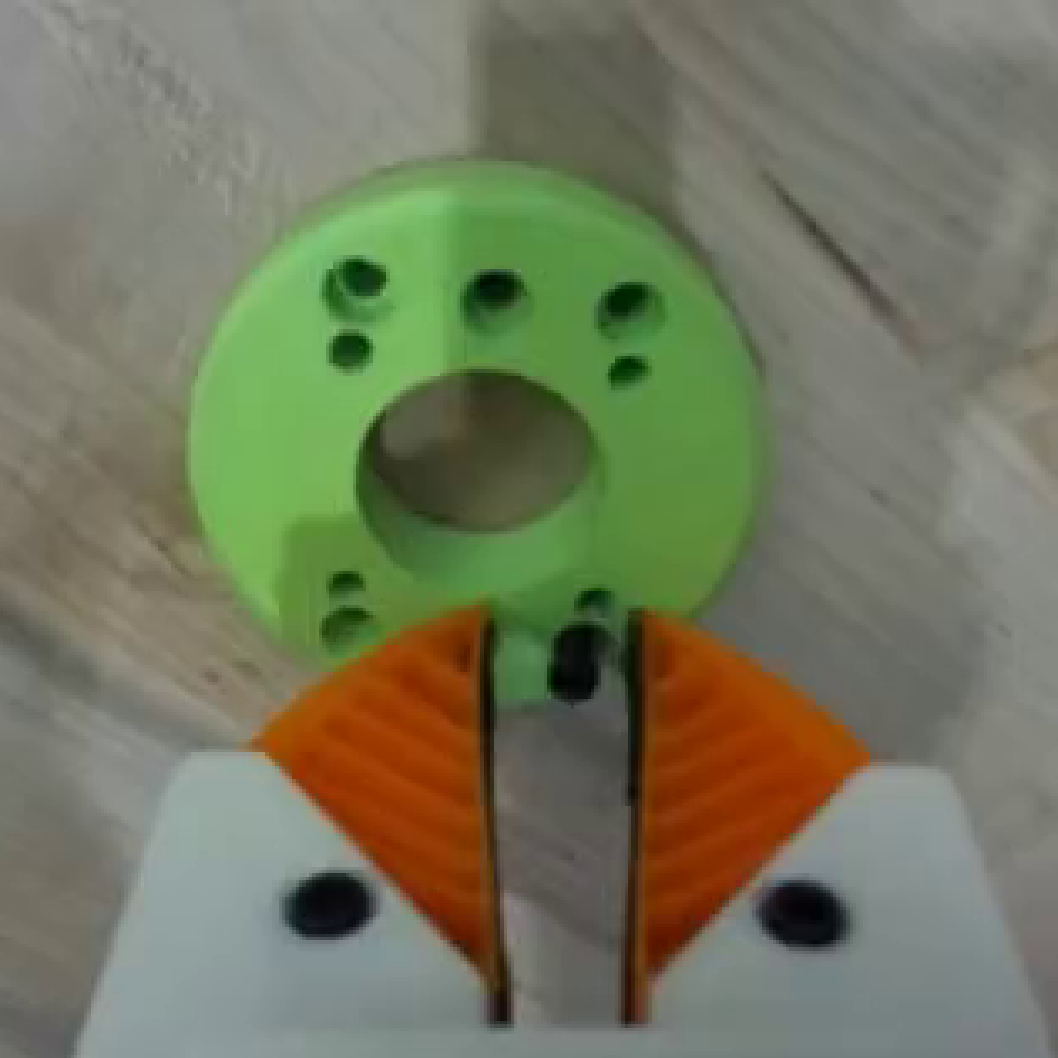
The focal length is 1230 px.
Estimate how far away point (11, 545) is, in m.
0.213
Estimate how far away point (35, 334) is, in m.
0.193
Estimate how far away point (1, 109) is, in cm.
17.5
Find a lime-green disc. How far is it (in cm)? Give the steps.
Location: (471, 267)
Opposite edges: (203, 366), (757, 487)
Apparent span = √((757 - 203)² + (487 - 366)²) = 567 px
Actual span ≈ 8.4 cm
Distance from the camera = focal length · actual span / apparent span = 1230 · 8.4 / 567 = 18.2 cm
